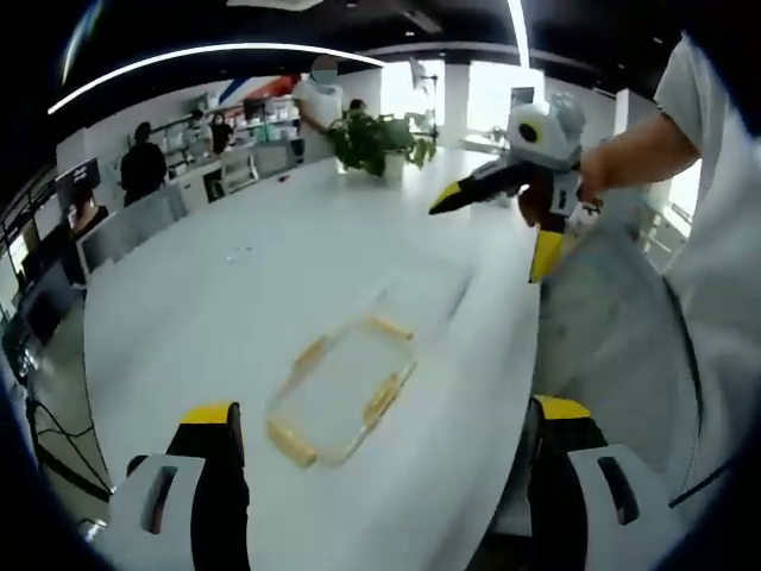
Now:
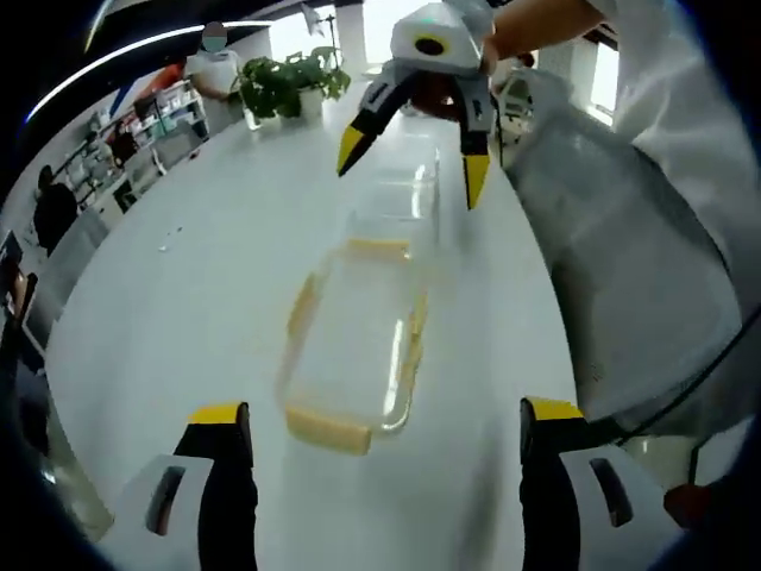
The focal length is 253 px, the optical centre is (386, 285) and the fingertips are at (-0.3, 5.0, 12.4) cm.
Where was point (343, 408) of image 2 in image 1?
[307, 435]
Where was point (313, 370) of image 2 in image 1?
[298, 405]
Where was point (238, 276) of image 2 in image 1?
[278, 310]
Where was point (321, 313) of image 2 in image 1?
[322, 367]
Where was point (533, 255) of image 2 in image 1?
[526, 366]
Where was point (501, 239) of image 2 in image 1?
[501, 349]
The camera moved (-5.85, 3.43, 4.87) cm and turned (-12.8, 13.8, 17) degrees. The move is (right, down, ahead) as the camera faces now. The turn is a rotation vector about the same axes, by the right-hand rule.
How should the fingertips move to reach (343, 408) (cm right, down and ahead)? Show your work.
In image 1: (307, 435)
Lens distortion: significant, but it mostly cancels in the depth
Without the rotation = (307, 435) rotated by (12.8, -13.8, -17) degrees = (288, 400)
Shift in x = 288 - 343 = -55 px
Pixels from centre = 288 - 386 = -98 px
Depth = (focal length * move right - pixels from centre * move ahead) / shift = (253 * (-5.85) - (-98) * 4.87) / (-55) = (-1480.05 - (-477.26)) / (-55) = -1002.79 / (-55) = 18.2 cm
Right of the camera ~ -3.4 cm
Down from the camera ~ 9.7 cm
From the fingertips = (right, down, depth) - fingertips = (-3.4, 9.7, 18.2) - (-0.3, 5.0, 12.4) = (-3.1, 4.7, 5.8) cm
Would the fingertips close on that exact spot? no
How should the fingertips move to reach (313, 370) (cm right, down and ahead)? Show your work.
In image 1: (298, 405)
Lens distortion: significant, but it mostly cancels in the depth
Without the rotation = (298, 405) rotated by (12.8, -13.8, -17) degrees = (268, 379)
Shift in x = 268 - 313 = -45 px
Pixels from centre = 268 - 386 = -118 px
Depth = (focal length * move right - pixels from centre * move ahead) / shift = (253 * (-5.85) - (-118) * 4.87) / (-45) = (-1480.05 - (-574.66)) / (-45) = -905.39 / (-45) = 20.1 cm
Right of the camera ~ -6.3 cm
Down from the camera ~ 7.2 cm
From the fingertips = (right, down, depth) - fingertips = (-6.3, 7.2, 20.1) - (-0.3, 5.0, 12.4) = (-6.0, 2.2, 7.7) cm
Would the fingertips close on that exact spot? no
